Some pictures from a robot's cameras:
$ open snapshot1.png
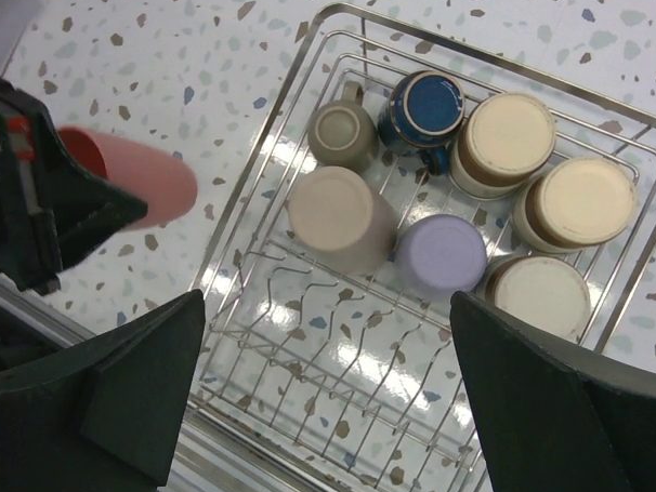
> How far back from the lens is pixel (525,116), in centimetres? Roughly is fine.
~32 cm
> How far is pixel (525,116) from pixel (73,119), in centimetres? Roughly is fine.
~51 cm
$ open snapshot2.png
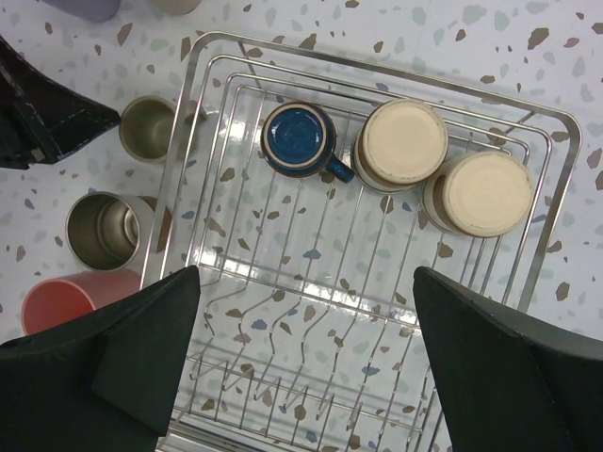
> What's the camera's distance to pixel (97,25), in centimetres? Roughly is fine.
~41 cm
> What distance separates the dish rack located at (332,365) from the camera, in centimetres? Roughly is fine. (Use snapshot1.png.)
~45 cm
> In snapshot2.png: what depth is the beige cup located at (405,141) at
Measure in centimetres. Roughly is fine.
~28 cm
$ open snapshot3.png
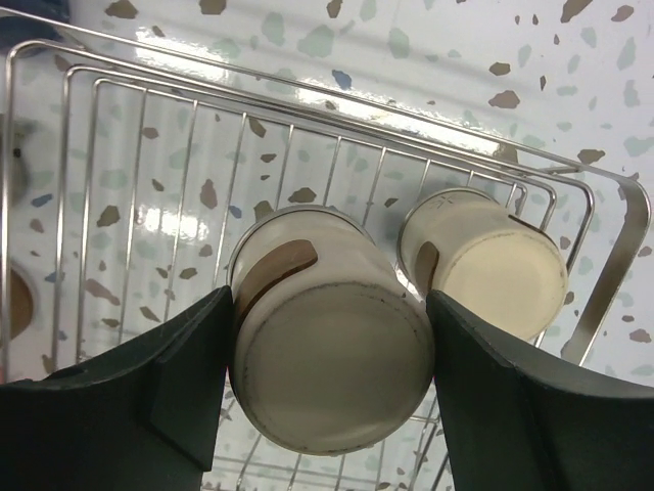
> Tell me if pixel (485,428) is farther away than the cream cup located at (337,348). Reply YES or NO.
NO
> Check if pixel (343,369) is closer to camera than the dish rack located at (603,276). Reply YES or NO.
YES
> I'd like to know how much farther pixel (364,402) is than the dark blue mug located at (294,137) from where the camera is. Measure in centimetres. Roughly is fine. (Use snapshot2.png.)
~12 cm
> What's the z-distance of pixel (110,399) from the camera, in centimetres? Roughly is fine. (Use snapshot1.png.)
~9 cm
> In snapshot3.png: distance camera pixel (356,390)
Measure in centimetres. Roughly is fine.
~12 cm
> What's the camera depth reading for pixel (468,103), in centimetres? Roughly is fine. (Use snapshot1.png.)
~43 cm
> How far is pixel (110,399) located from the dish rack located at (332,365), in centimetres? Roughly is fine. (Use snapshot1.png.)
~37 cm
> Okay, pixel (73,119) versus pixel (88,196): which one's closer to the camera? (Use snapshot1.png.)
Pixel (88,196)
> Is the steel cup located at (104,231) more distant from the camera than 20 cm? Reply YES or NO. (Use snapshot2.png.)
YES
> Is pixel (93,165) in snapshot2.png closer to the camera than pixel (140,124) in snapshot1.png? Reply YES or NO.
YES
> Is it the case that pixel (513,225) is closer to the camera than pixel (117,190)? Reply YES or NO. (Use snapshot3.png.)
YES
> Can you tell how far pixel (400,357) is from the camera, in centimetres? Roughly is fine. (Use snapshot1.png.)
~43 cm
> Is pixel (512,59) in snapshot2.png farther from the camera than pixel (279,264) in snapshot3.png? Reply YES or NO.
YES
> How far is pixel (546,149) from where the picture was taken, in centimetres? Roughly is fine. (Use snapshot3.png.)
~28 cm
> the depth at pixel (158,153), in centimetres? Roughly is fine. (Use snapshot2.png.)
~40 cm
